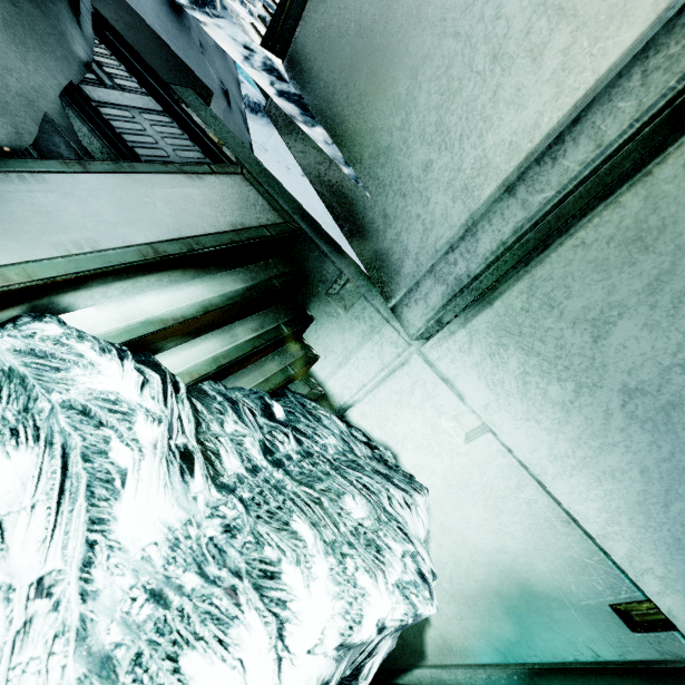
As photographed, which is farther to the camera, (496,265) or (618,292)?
(496,265)

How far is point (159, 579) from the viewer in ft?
2.14

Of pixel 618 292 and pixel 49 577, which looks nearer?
pixel 49 577

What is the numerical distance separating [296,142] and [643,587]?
8.58ft

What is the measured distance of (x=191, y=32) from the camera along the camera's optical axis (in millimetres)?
3447

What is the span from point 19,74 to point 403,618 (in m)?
1.94

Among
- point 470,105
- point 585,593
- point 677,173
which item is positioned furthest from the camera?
point 585,593

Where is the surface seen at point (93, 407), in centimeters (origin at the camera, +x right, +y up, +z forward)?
(-57, -15, 82)

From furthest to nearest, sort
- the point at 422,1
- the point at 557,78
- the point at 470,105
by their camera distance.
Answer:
the point at 422,1 → the point at 470,105 → the point at 557,78

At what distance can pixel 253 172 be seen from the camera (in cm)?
170

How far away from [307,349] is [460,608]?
1678mm

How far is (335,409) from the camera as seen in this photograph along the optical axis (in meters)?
1.96

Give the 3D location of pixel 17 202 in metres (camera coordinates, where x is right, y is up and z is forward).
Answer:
(-0.86, 0.37, 0.94)

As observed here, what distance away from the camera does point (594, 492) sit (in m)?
1.37

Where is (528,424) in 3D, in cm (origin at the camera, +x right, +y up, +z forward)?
(73, -32, 141)

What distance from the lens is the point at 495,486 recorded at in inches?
62.8

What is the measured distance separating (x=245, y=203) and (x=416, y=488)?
138cm

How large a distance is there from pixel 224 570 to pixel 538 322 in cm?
119

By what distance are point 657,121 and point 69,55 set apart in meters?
2.06

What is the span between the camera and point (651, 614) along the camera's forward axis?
1.42 metres

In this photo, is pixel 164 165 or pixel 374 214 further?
pixel 374 214

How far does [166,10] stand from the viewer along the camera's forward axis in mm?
3139

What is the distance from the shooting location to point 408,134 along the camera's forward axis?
1.48 m
